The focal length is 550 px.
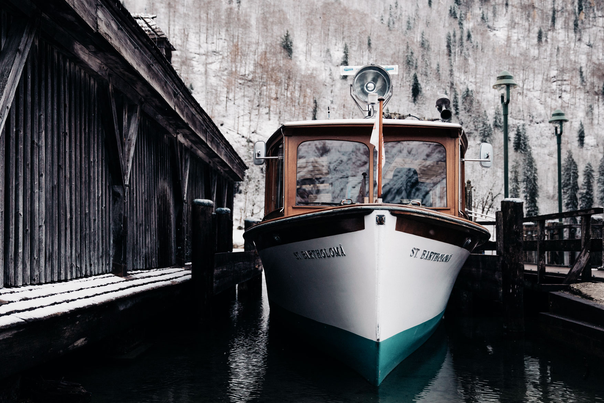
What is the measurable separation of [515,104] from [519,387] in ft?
261

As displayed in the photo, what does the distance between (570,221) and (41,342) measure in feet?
179

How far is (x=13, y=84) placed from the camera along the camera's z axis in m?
4.49

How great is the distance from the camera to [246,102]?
6517 centimetres

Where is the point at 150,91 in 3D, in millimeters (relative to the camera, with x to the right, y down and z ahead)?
(-2029, -1482, 7425)

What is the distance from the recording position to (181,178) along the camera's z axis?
10.6 metres

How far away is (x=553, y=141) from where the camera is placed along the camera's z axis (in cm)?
7119

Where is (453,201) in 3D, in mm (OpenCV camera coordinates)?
(2009, -3, 7358)

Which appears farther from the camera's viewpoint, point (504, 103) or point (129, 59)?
point (504, 103)

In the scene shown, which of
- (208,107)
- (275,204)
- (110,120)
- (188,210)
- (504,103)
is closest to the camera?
(110,120)

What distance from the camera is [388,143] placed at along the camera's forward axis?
24.2ft

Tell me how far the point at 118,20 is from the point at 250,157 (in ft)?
174

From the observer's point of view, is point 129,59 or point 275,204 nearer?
point 129,59

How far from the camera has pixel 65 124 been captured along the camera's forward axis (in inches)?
238

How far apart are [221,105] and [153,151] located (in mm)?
55557

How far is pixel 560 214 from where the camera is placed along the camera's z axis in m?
8.87

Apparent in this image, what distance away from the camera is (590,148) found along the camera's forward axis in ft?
240

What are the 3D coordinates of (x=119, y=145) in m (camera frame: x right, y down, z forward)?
(-2.30, -0.71, 6.96)

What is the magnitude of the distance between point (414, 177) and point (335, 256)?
1996mm

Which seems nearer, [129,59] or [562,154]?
[129,59]

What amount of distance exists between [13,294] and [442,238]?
445cm

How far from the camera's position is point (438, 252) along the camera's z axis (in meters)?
6.53

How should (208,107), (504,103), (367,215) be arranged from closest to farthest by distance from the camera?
1. (367,215)
2. (504,103)
3. (208,107)
